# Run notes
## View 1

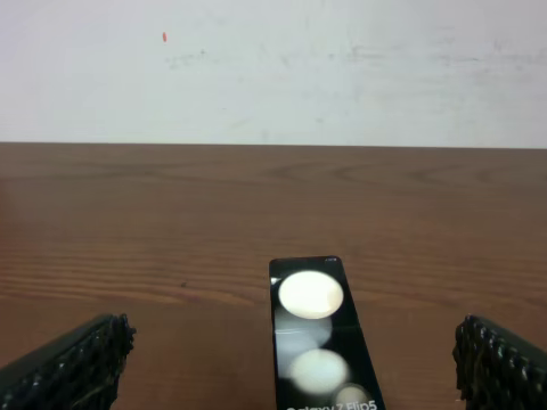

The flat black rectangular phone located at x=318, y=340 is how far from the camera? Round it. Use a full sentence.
From the viewpoint of this photo, the flat black rectangular phone located at x=318, y=340 is 28 cm away.

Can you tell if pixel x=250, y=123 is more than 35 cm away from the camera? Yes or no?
yes

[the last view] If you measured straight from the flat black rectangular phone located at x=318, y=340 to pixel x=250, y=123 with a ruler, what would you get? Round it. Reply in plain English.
Straight-line distance, the flat black rectangular phone located at x=318, y=340 to pixel x=250, y=123: 40 cm.

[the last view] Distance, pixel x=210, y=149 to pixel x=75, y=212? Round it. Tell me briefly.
The distance from pixel x=210, y=149 to pixel x=75, y=212 is 23 cm.

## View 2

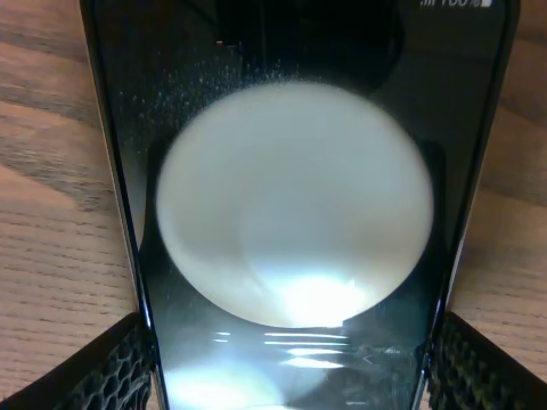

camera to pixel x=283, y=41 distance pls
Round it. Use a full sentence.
The estimated depth of pixel x=283, y=41 from the camera is 6 cm.

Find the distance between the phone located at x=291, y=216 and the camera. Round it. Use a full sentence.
The photo places the phone located at x=291, y=216 at a depth of 7 cm.

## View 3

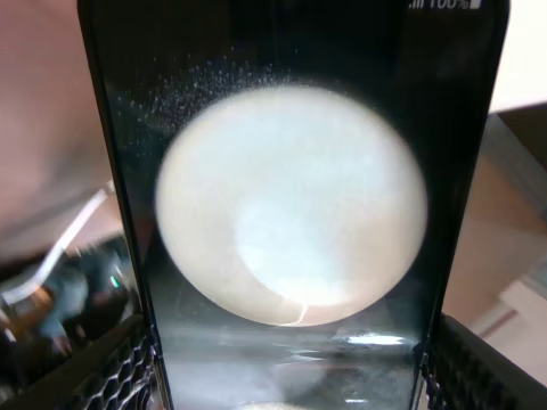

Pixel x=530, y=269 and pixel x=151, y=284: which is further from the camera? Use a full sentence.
Of pixel x=530, y=269 and pixel x=151, y=284, the one with the larger depth is pixel x=530, y=269.

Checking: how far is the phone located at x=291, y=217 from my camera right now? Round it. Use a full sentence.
From the viewpoint of this photo, the phone located at x=291, y=217 is 8 cm away.

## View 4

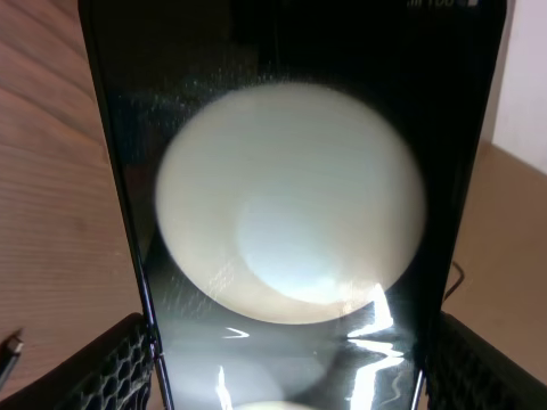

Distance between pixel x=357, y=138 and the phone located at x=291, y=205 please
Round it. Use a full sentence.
The phone located at x=291, y=205 lies at a distance from pixel x=357, y=138 of about 2 cm.

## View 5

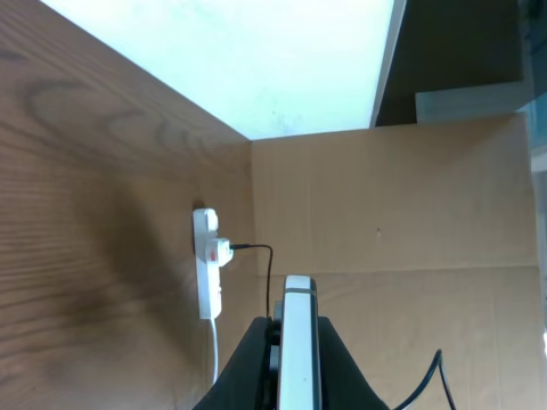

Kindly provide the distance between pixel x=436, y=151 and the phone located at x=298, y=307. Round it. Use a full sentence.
The distance from pixel x=436, y=151 to the phone located at x=298, y=307 is 102 cm.

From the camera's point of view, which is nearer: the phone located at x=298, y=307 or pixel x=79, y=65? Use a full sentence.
Between the phone located at x=298, y=307 and pixel x=79, y=65, the lens is nearest to the phone located at x=298, y=307.

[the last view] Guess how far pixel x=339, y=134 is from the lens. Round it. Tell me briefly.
Pixel x=339, y=134 lies at roughly 106 cm from the camera.

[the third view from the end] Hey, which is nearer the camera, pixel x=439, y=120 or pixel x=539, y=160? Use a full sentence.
For pixel x=439, y=120 versus pixel x=539, y=160, closer to the camera is pixel x=439, y=120.

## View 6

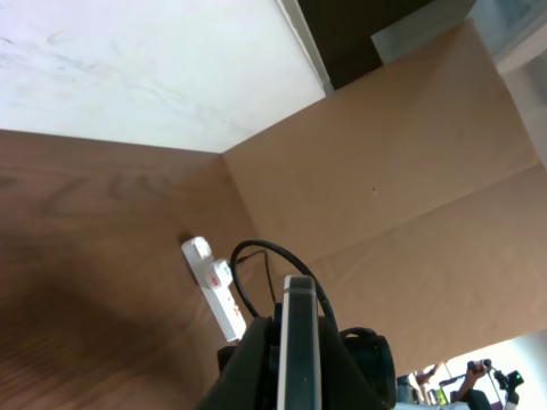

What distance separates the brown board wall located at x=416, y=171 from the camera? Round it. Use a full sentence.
Judging by eye, the brown board wall located at x=416, y=171 is 97 cm from the camera.

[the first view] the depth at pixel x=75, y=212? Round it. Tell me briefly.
The camera is separated from pixel x=75, y=212 by 46 cm.

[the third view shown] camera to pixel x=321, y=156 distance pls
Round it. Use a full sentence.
The estimated depth of pixel x=321, y=156 from the camera is 7 cm.

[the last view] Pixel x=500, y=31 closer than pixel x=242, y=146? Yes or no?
no

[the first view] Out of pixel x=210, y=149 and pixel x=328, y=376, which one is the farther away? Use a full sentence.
Out of pixel x=210, y=149 and pixel x=328, y=376, the one further from the camera is pixel x=210, y=149.

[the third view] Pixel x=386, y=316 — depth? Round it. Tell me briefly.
Pixel x=386, y=316 lies at roughly 9 cm from the camera.

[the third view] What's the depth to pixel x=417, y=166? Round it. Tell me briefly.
The camera depth at pixel x=417, y=166 is 7 cm.

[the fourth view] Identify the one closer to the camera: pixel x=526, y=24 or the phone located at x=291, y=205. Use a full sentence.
Of pixel x=526, y=24 and the phone located at x=291, y=205, the one in front from the camera's view is the phone located at x=291, y=205.

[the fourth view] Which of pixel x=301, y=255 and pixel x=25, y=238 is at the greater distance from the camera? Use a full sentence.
Out of pixel x=301, y=255 and pixel x=25, y=238, the one further from the camera is pixel x=25, y=238.

